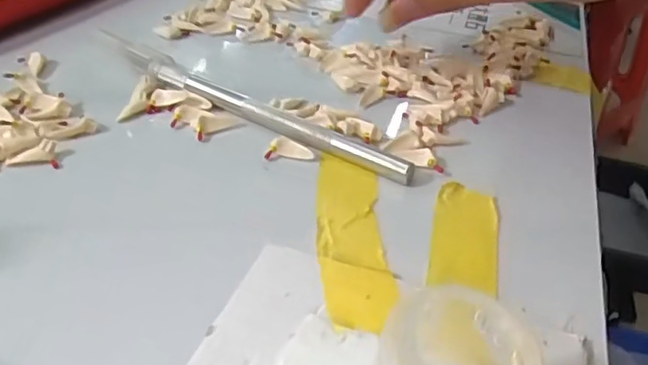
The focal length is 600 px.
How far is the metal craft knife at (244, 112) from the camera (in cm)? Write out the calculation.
Edges: (122, 51), (413, 180)
Real size across the line of sight ≈ 12.1 cm
Apparent size = √((413 - 122)² + (180 - 51)²) = 318 px
Depth = focal length × real size / apparent size = 600 × 12.1 / 318 = 22.8 cm
